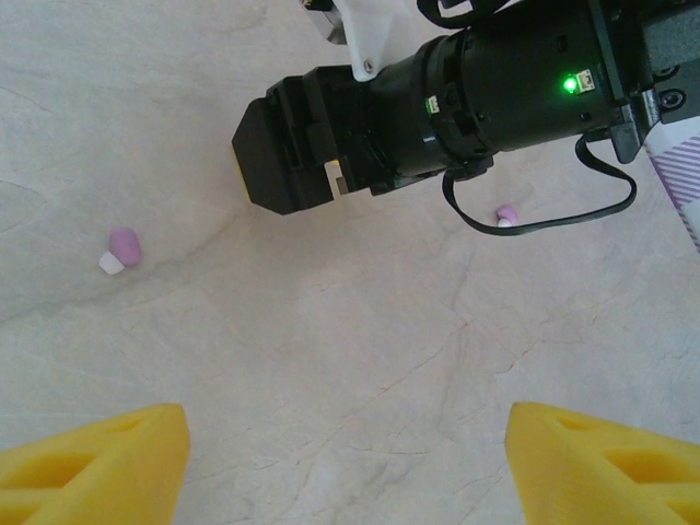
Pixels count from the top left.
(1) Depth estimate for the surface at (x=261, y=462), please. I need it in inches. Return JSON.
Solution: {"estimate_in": 9}
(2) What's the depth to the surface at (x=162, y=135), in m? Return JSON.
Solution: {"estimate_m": 0.28}
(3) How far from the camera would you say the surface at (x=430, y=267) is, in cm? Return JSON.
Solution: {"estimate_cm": 35}
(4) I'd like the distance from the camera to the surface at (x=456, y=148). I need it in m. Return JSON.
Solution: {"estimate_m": 0.19}
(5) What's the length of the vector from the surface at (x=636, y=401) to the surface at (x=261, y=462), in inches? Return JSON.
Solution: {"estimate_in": 15}
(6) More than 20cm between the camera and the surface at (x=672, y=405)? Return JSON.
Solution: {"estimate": true}
